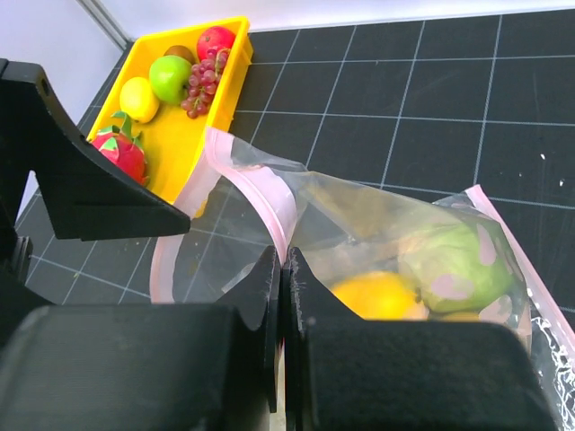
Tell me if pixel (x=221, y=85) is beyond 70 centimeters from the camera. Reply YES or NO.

NO

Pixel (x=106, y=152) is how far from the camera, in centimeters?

50.5 centimeters

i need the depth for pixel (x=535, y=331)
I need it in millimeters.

326 millimeters

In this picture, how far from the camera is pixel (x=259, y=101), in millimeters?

583 millimeters

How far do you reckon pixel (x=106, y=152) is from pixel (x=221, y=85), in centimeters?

19.5 centimeters

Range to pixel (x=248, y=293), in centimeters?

9.4 centimeters

